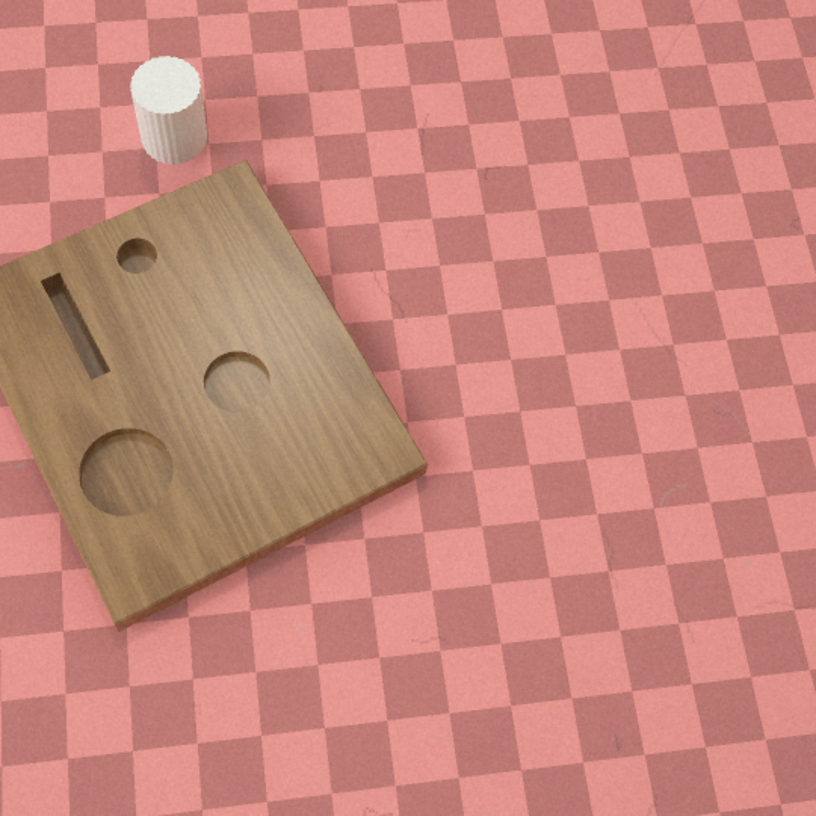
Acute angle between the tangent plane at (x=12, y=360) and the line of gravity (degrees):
90
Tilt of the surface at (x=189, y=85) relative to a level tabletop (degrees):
0
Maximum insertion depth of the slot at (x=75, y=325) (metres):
0.006
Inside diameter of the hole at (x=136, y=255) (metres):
0.011
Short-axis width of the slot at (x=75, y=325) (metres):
0.005
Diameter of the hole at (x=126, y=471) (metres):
0.023
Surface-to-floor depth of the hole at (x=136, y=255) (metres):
0.005
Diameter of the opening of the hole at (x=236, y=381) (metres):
0.017
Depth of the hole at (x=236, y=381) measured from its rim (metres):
0.003
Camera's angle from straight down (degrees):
22
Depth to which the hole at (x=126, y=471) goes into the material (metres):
0.004
